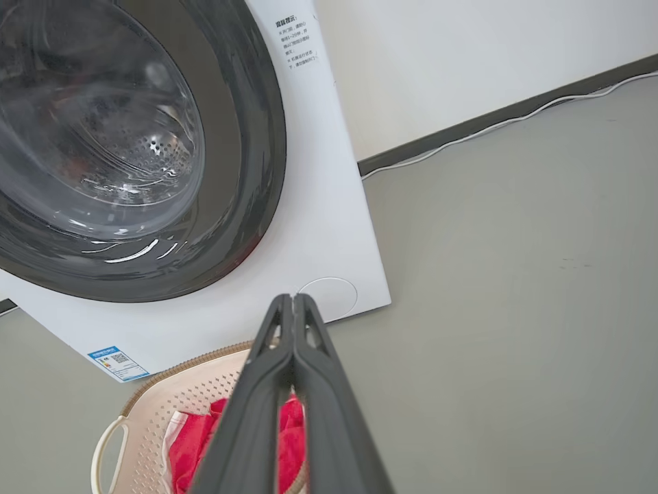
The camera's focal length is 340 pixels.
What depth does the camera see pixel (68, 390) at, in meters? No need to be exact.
around 0.74 meters
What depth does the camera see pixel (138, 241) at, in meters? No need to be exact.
around 0.47 meters
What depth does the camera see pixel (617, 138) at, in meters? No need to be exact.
around 0.79 meters
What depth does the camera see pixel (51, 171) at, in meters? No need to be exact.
around 0.45 meters
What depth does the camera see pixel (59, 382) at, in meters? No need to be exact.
around 0.77 meters
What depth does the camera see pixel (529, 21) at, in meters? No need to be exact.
around 0.88 meters
